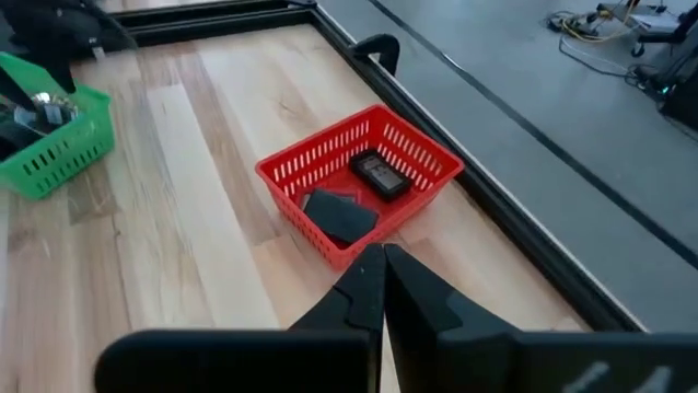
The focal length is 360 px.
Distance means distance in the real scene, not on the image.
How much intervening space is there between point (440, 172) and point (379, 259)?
0.854 ft

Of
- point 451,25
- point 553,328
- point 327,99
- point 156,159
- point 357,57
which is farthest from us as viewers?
point 451,25

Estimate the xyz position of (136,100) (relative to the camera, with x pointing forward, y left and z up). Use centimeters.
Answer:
(42.3, 25.5, 11.5)

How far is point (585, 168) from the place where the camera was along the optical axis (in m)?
1.78

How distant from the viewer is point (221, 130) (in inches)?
15.91

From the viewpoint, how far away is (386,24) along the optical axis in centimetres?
264.3

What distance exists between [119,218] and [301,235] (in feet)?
0.54

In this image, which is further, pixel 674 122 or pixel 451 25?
pixel 451 25

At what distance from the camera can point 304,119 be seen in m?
0.43

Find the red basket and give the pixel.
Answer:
(359, 178)

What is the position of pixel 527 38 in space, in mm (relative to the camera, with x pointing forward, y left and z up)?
(2675, -1354, 1193)

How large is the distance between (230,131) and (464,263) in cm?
28.7

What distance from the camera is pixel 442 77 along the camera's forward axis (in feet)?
7.26

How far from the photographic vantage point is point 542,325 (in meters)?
0.29

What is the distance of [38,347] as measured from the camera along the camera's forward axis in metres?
0.24

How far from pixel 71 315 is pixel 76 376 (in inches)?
1.80

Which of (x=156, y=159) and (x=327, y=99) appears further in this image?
(x=327, y=99)

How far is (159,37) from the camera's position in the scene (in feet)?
1.65
